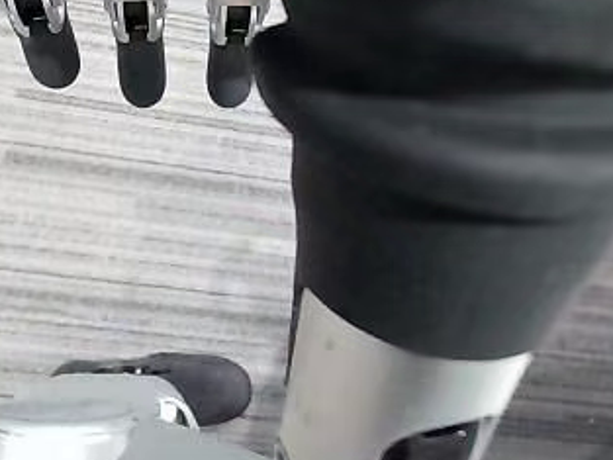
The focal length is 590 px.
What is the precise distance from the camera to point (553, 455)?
0.654m

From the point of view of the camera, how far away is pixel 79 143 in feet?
1.858

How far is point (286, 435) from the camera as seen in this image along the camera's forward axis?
0.087m

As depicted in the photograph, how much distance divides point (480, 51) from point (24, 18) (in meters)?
0.137

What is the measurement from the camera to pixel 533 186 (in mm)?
56

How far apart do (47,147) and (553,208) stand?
0.576 metres

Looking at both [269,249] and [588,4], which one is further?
[269,249]

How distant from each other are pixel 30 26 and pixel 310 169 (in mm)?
126

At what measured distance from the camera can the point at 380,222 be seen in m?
0.062

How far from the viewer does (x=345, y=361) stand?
2.84 inches

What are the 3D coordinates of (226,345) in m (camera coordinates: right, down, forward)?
(-0.079, 0.113, 0.572)

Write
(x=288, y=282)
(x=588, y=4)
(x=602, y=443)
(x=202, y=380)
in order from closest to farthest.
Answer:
(x=588, y=4) < (x=202, y=380) < (x=288, y=282) < (x=602, y=443)

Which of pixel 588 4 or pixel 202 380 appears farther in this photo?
pixel 202 380

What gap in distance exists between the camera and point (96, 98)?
1.906 ft

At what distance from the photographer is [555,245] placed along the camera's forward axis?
0.202 feet

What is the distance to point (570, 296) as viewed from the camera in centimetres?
7.0

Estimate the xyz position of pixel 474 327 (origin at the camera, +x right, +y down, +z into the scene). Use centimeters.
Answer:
(1.7, 1.0, 6.7)

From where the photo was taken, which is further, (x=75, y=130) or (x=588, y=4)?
(x=75, y=130)

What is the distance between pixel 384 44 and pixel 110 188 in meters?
0.552

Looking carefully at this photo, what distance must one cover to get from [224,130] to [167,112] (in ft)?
0.203

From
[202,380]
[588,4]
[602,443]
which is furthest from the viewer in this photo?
[602,443]

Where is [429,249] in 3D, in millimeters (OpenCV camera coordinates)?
(12, 2, 61)

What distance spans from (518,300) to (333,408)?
0.026m
